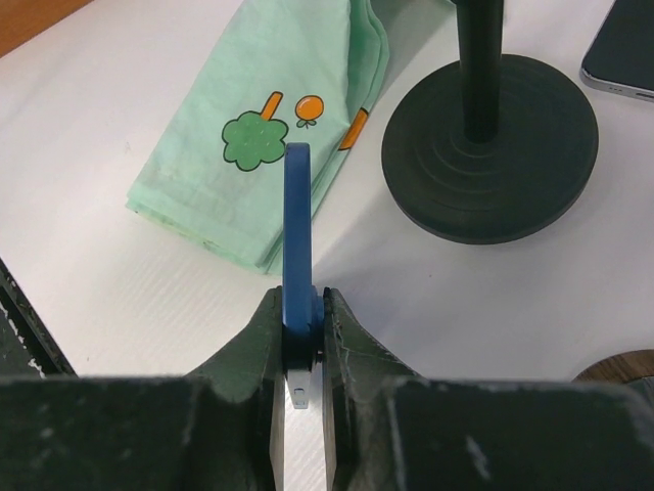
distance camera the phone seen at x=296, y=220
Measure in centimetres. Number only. 12.2
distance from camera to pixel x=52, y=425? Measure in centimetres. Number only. 3.2
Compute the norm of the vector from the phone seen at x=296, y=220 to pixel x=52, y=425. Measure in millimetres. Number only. 93
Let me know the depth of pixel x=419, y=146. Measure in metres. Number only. 0.253
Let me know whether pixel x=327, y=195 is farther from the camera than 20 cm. yep
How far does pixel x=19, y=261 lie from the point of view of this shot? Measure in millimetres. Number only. 360
